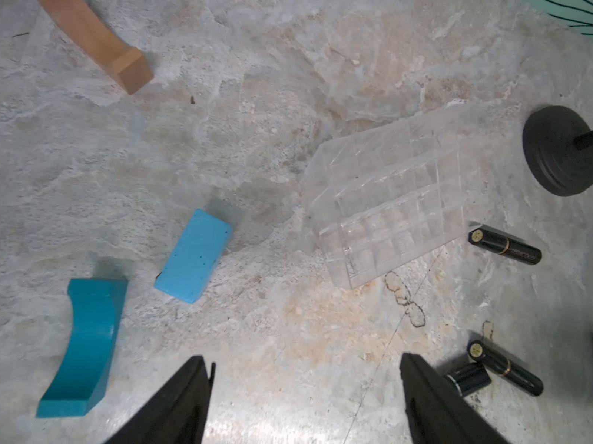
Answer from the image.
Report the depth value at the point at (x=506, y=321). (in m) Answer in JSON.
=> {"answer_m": 0.26}
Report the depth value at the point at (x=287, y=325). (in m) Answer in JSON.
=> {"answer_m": 0.21}
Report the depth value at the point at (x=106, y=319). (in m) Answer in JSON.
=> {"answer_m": 0.17}
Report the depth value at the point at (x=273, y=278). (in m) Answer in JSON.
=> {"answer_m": 0.21}
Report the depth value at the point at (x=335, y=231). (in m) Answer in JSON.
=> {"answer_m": 0.23}
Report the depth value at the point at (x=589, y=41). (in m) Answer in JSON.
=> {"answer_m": 0.37}
